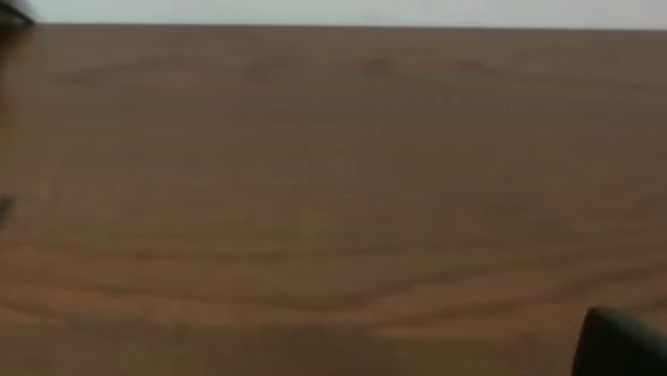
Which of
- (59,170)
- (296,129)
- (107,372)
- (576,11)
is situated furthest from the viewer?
(576,11)

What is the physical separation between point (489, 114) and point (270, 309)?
9.20 inches

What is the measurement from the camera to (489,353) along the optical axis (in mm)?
316

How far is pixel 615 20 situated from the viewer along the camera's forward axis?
24.09 inches

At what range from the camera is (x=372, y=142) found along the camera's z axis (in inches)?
17.63

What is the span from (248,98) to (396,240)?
166mm

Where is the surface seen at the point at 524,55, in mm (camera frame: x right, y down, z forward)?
(142, -102, 566)

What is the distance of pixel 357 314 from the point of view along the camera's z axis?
0.326 m

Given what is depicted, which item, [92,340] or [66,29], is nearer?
[92,340]

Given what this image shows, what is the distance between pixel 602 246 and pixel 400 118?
0.482 ft

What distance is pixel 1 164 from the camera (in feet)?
1.292

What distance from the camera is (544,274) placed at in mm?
360

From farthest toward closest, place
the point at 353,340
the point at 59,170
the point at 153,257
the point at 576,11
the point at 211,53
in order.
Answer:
the point at 576,11 > the point at 211,53 > the point at 59,170 > the point at 153,257 > the point at 353,340

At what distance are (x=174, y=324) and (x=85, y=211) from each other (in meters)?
0.097

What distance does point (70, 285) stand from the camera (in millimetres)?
321

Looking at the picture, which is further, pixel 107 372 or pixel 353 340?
pixel 353 340

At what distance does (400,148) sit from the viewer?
1.453ft

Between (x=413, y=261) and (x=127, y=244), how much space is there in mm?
141

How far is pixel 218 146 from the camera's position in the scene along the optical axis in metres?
0.429

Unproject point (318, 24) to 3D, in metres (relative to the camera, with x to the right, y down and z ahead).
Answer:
(-0.013, -0.136, 0.589)

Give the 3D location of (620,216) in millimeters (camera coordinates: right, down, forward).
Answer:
(146, 13, 404)

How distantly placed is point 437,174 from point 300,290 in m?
0.128

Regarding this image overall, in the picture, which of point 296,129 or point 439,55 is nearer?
point 296,129
